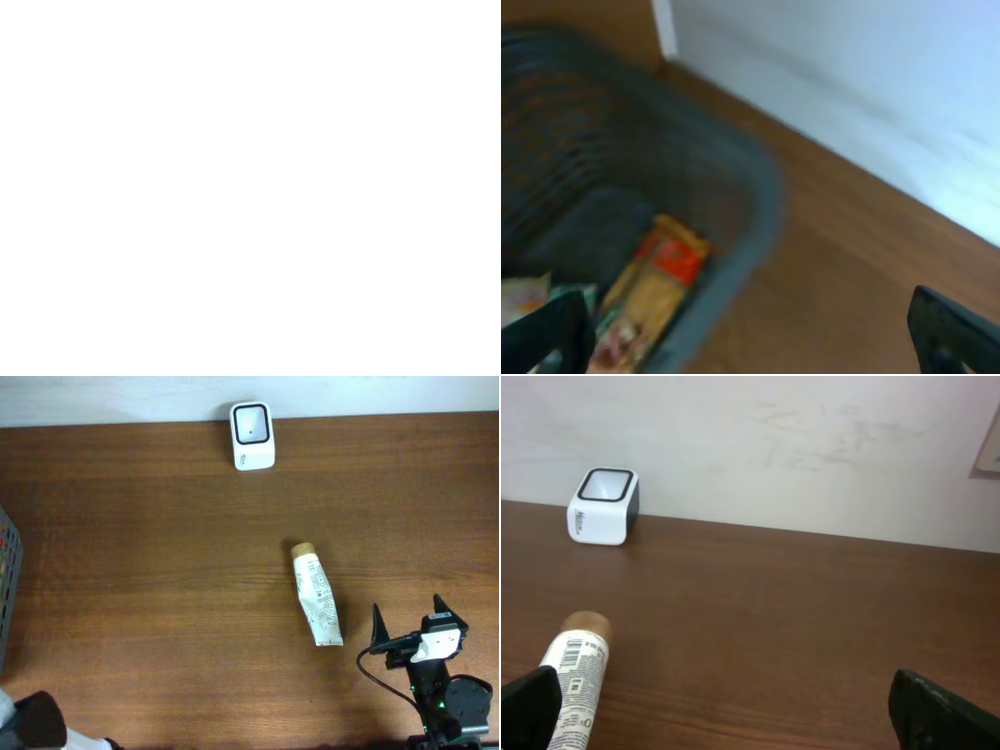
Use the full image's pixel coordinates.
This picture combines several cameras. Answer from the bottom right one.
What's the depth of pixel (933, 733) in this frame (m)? Looks like 0.080 m.
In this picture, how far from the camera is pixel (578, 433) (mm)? I'd estimate 568 mm.
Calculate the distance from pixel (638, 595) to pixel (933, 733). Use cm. My estimate is 37.7 cm.
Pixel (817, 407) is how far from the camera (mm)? Maybe 538 mm.
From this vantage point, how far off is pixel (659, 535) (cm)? The camera is 56.3 cm from pixel (659, 535).
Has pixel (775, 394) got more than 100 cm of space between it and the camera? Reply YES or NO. NO
